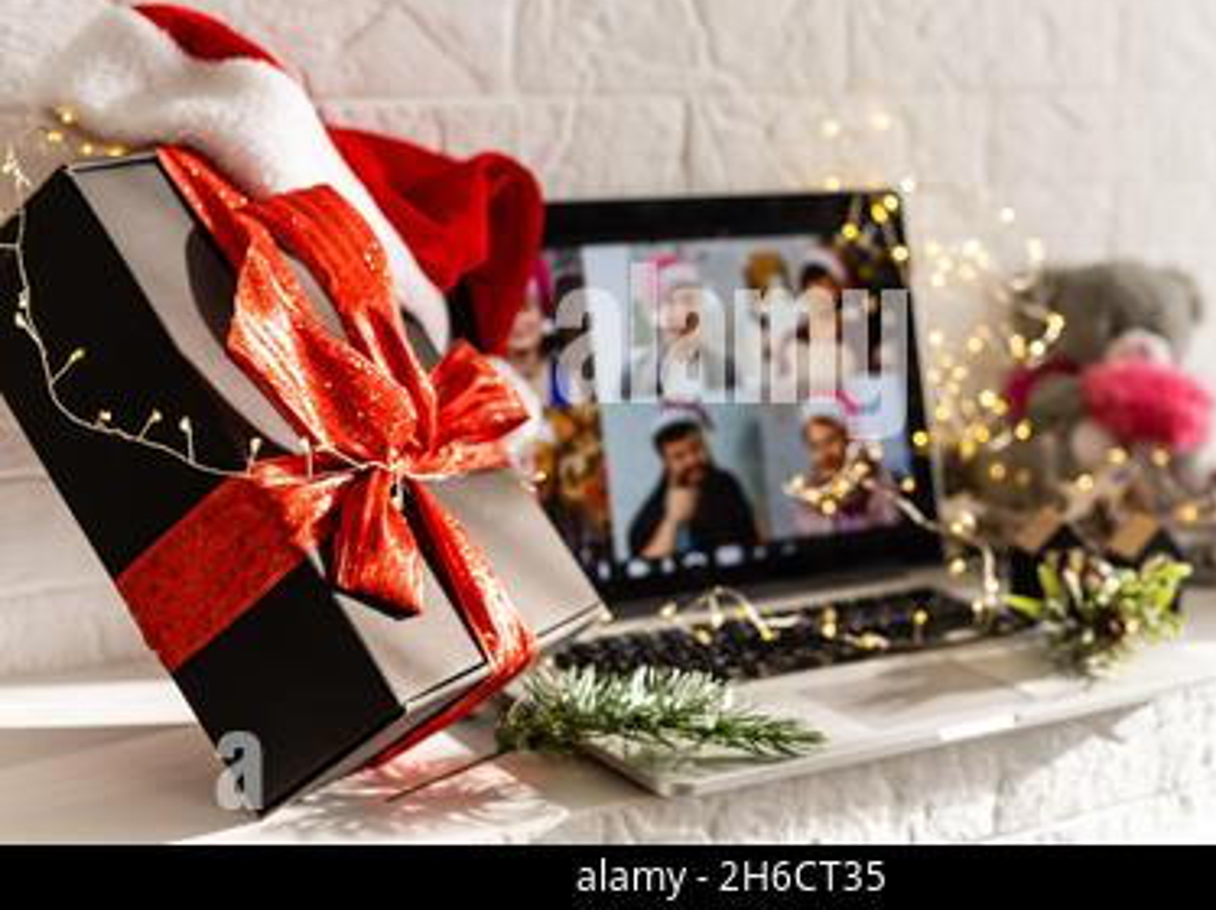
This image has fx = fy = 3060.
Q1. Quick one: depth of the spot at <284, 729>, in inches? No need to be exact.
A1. The spot at <284, 729> sits about 56 inches away.

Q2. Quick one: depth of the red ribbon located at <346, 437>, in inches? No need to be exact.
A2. The red ribbon located at <346, 437> sits about 58 inches away.

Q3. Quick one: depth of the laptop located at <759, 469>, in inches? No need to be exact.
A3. The laptop located at <759, 469> sits about 71 inches away.

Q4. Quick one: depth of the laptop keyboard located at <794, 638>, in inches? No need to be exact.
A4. The laptop keyboard located at <794, 638> sits about 67 inches away.

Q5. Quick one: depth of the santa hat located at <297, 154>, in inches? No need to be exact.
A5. The santa hat located at <297, 154> sits about 61 inches away.

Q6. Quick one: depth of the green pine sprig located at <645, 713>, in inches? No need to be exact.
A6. The green pine sprig located at <645, 713> sits about 61 inches away.

